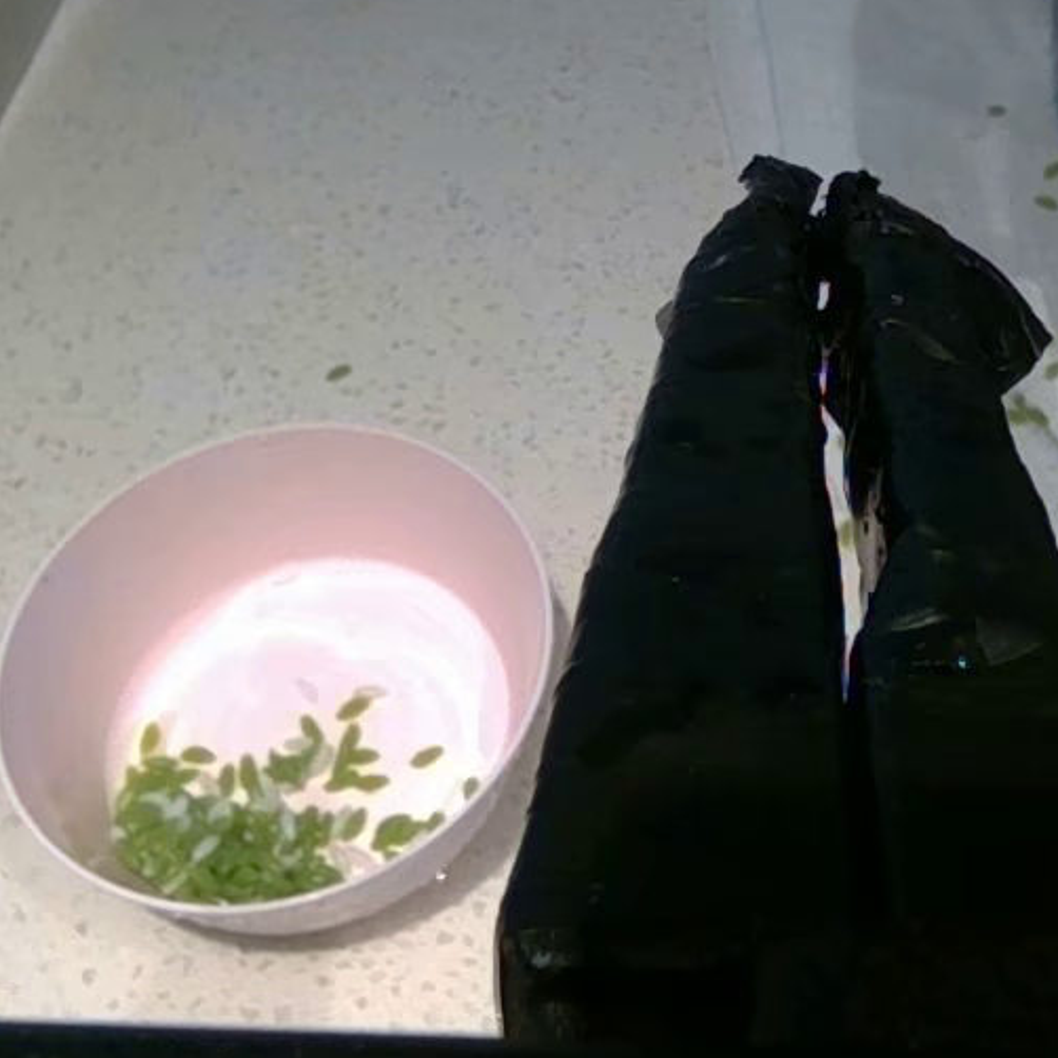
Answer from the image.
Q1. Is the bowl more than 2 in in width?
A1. yes

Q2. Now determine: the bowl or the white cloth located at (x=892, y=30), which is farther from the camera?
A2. the white cloth

